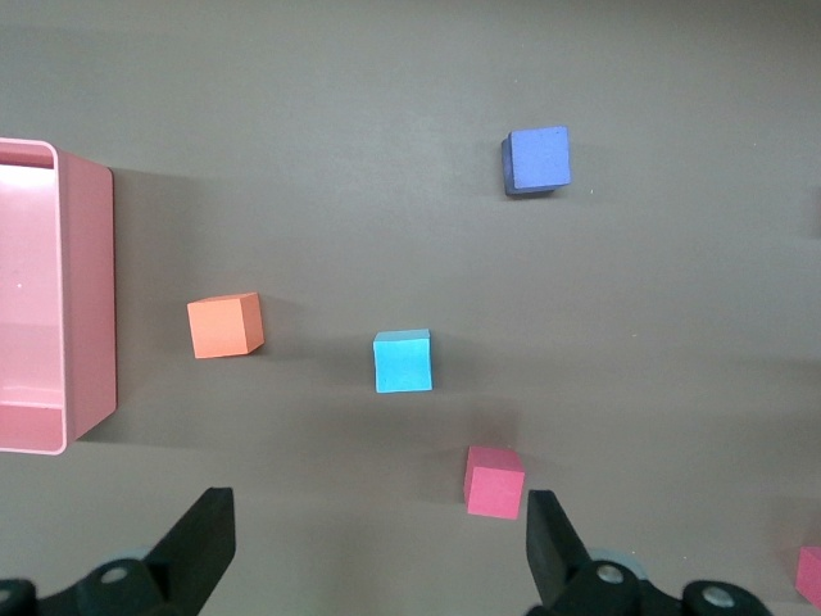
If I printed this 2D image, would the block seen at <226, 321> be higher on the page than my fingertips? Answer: Yes.
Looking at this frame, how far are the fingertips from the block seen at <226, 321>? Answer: 0.430 metres.
